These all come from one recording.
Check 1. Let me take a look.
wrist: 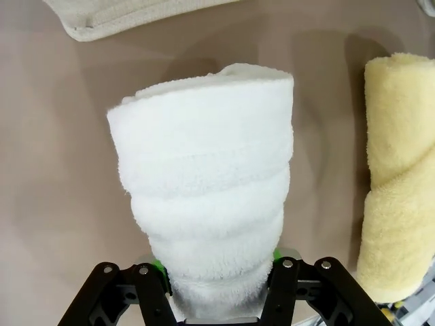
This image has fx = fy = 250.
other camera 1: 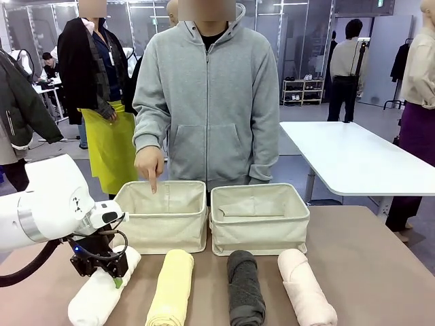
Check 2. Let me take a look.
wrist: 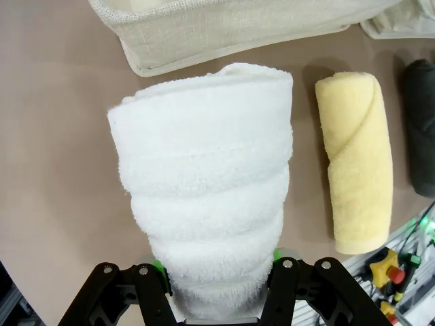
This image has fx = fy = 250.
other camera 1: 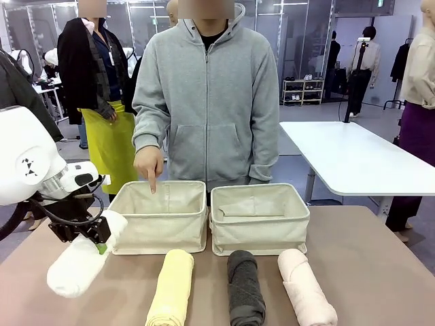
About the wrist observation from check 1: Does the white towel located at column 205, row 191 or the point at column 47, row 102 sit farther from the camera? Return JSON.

{"answer": "point at column 47, row 102"}

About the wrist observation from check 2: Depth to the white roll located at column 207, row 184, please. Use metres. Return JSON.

{"answer_m": 0.080}

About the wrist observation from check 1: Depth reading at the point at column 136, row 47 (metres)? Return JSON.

{"answer_m": 0.131}

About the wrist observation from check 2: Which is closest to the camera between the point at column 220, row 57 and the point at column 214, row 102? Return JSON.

{"answer": "point at column 214, row 102"}

